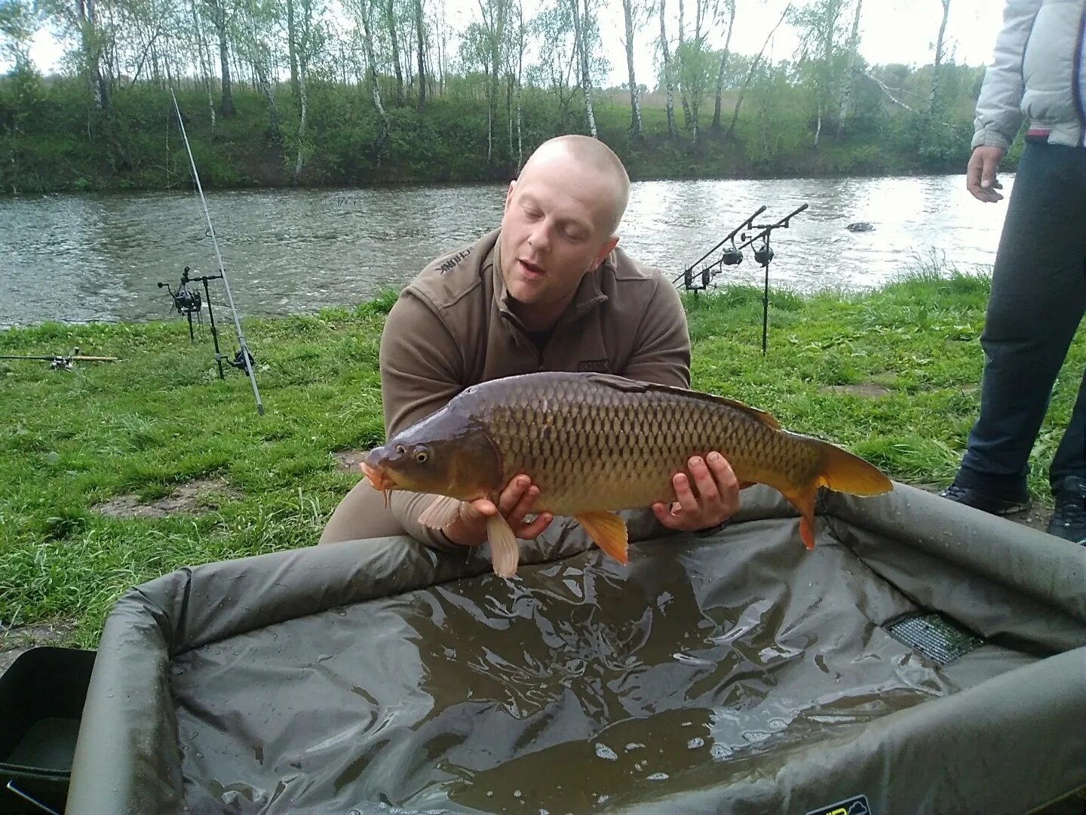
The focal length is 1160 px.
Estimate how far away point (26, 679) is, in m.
1.893
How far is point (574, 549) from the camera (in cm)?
235.3
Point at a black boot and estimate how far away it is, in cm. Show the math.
Location: (986, 500)
Edges: (940, 493), (1026, 506)
Apparent size = sqrt((1026 - 940)**2 + (506 - 493)**2) = 87 px
True size ~ 20.0 cm
Distance from the camera = focal length * true size / apparent size = 1160 * 20.0 / 87 = 266.7 cm
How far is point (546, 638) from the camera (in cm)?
211.8
